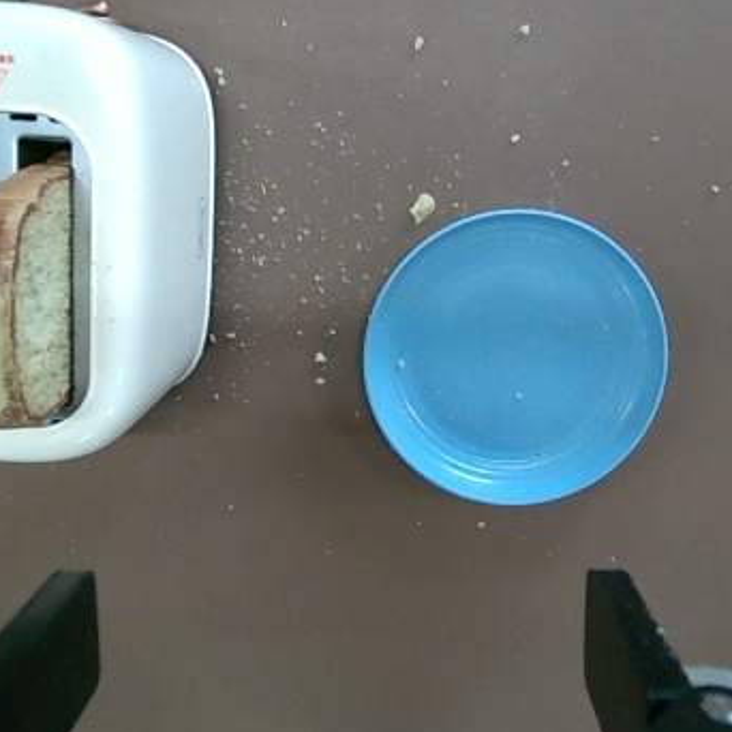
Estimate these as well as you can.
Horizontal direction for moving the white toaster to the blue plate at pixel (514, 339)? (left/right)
right

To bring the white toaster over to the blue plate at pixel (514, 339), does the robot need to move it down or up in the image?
down

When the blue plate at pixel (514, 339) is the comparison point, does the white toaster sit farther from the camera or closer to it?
closer

